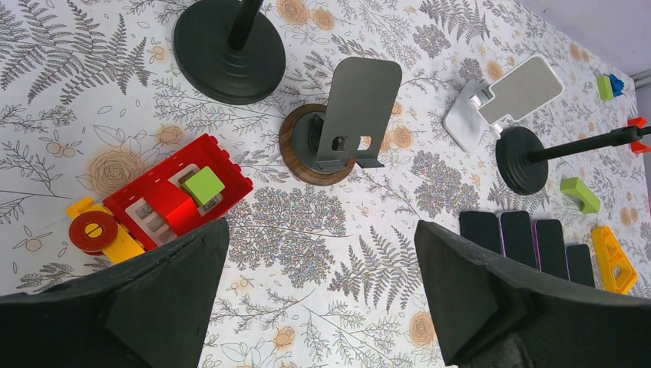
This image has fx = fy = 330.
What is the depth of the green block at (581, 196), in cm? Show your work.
Physical size ≈ 8.3 cm
Edges: (565, 179), (597, 213)
Size in the image = √((597 − 565)² + (213 − 179)²) = 47 px
Distance from the camera = focal length × physical size / size in the image = 330 × 8.3 / 47 = 58.3 cm
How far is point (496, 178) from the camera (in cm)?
50.2
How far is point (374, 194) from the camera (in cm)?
39.5
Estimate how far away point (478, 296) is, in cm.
9.0
